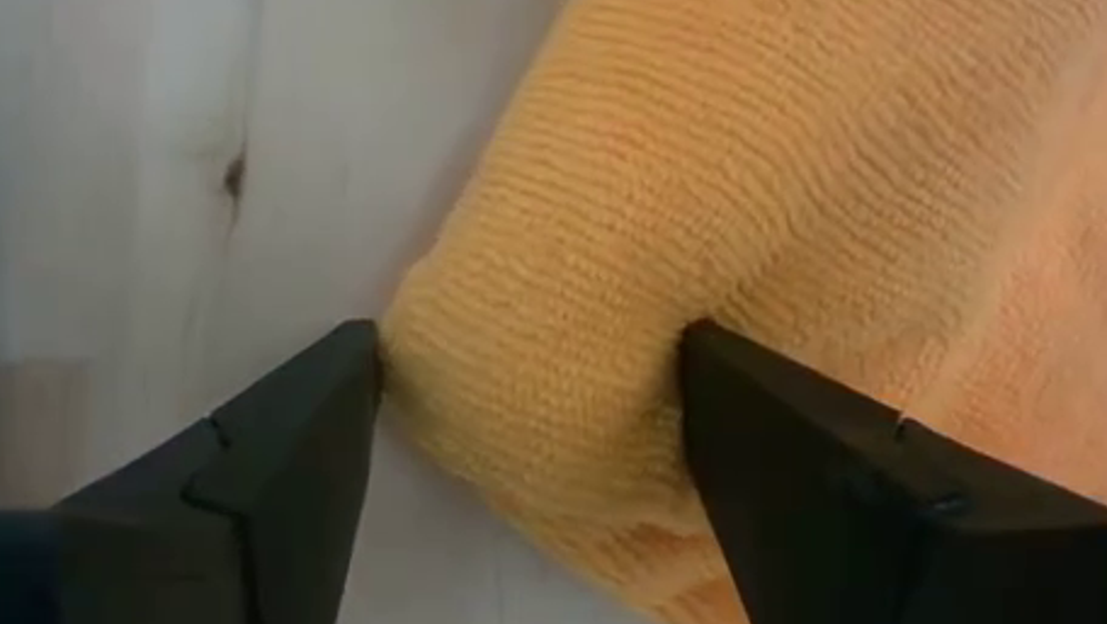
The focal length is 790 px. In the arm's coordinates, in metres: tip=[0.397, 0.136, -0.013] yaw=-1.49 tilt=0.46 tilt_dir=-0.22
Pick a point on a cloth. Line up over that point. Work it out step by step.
Cloth: at (860, 139)
Going straight down, the gripper lands at: (519, 347)
Offset right in the image: about 0.042 m
Offset up in the image: about 0.028 m
Image right, in the arm's axes = (cos(yaw), sin(yaw)) = (cos(-1.49), sin(-1.49)) = (0.081, -0.997)
Image up, in the arm's axes = (-sin(yaw), cos(yaw)) = (0.997, 0.081)
Move = offset right * image right + offset up * image up = 0.042 * (0.081, -0.997) + 0.028 * (0.997, 0.081) = (0.031, -0.040) m
New position = tip + move = (0.397, 0.136) + (0.031, -0.040) = (0.428, 0.096) m
Distance to move = sqrt(0.031^2 + (-0.040)^2) = 0.051 m
Lined up already (within 0.02 m)? 0.051 >= 0.02, so no
